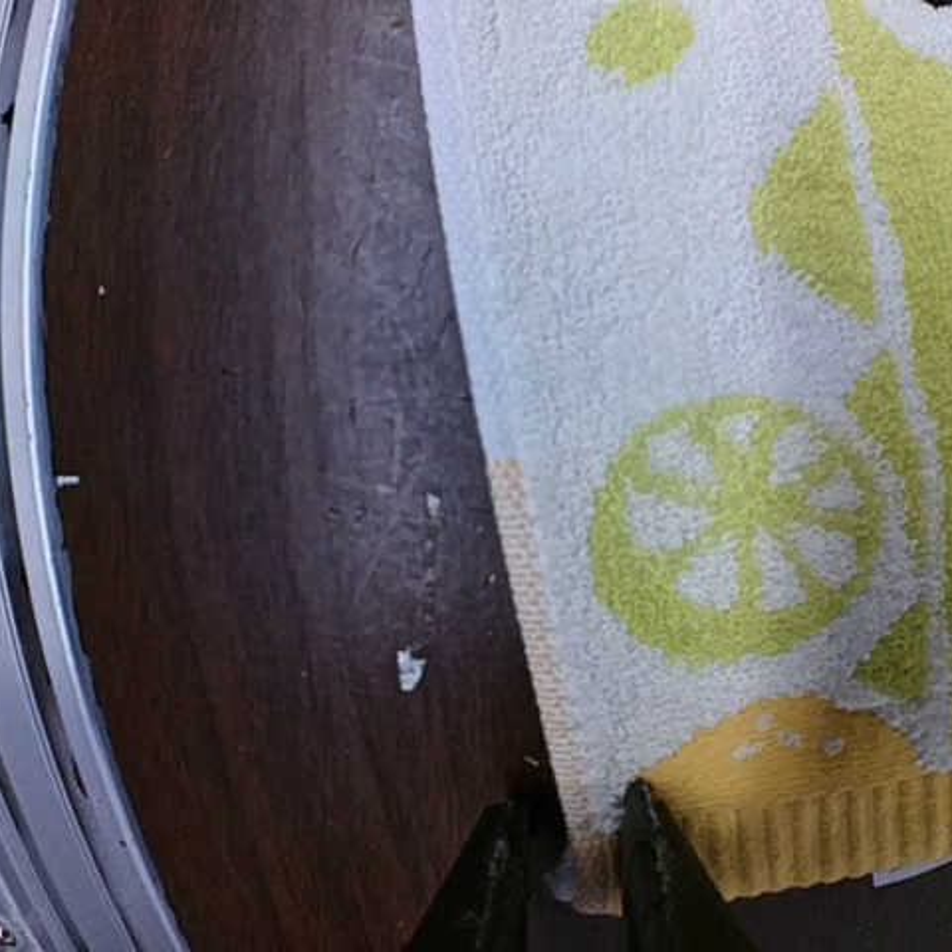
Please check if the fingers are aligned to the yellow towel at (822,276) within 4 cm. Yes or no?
No
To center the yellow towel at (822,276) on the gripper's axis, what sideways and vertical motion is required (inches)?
Move 1.2 in to the right and 3.1 in up.
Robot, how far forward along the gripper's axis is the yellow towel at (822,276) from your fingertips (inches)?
About 0.7 in along the axis.
